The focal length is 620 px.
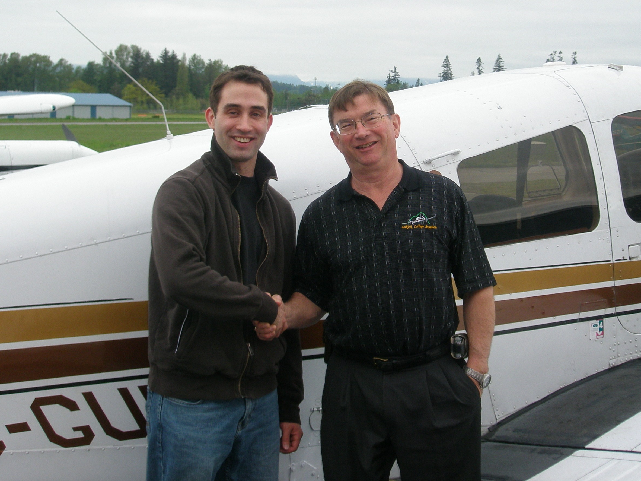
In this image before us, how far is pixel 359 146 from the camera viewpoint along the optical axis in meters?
2.35

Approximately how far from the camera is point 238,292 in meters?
2.02

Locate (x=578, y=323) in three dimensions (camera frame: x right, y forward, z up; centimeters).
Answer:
(133, 316, -43)

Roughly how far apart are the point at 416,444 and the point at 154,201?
135cm

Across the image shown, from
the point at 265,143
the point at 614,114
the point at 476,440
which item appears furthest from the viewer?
the point at 614,114

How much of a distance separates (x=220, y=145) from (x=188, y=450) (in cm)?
111

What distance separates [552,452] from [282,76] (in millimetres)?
4409

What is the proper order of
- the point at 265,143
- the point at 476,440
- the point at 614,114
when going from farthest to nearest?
the point at 614,114, the point at 265,143, the point at 476,440

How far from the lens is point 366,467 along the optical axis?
7.51ft

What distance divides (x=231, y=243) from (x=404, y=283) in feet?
2.14

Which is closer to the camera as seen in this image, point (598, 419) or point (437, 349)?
point (437, 349)

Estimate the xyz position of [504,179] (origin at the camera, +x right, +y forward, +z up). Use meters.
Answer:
(0.96, 3.19, 0.32)

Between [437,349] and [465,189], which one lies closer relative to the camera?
[437,349]

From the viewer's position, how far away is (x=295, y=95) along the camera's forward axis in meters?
4.63

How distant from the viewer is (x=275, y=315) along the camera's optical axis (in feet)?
7.04

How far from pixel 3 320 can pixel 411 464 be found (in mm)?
1676

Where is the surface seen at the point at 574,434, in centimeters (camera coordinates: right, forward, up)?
(119, 287, -90)

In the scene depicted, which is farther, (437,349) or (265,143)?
(265,143)

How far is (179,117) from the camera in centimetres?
6948

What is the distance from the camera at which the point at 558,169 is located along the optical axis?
330 cm

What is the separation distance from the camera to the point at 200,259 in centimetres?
205

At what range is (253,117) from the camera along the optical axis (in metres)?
2.34

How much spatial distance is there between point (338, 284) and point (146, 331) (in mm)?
840
